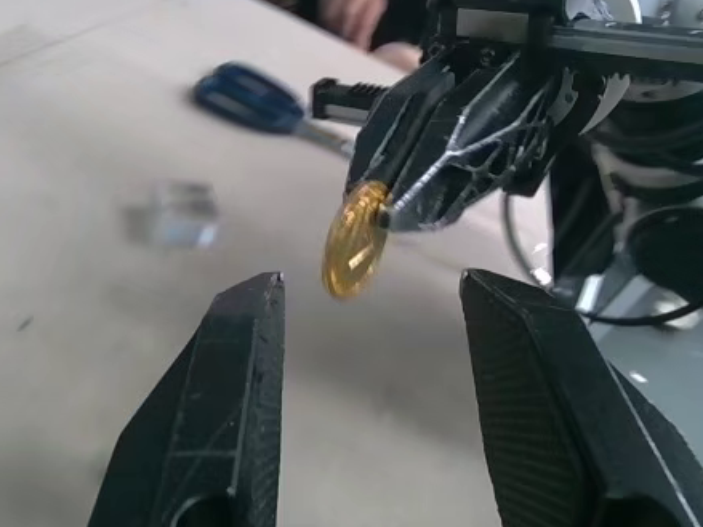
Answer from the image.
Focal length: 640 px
[request] Find the coin. Give the pixel, then the depth in centimetres.
[reply] x=357, y=237, 12.1 cm
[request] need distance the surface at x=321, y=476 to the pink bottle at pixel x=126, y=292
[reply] I can't find the pink bottle in this picture.
